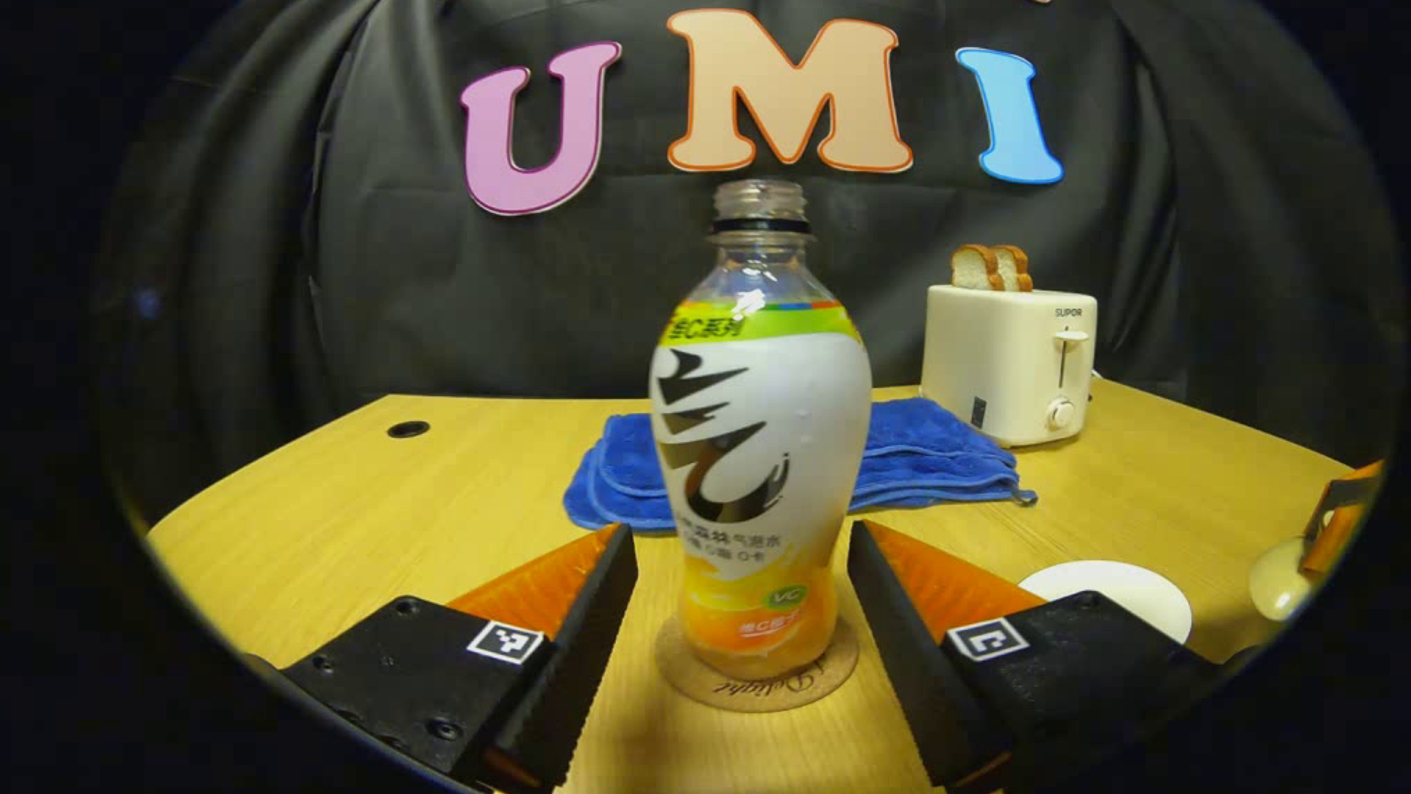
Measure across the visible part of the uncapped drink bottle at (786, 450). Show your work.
True span: about 5.3 cm
Opposite edges: (659, 458), (864, 446)
Span in pixels = sqrt((864 - 659)^2 + (458 - 446)^2) = 205 px
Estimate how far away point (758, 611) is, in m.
0.115
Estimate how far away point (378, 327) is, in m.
0.529
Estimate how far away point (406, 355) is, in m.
0.548
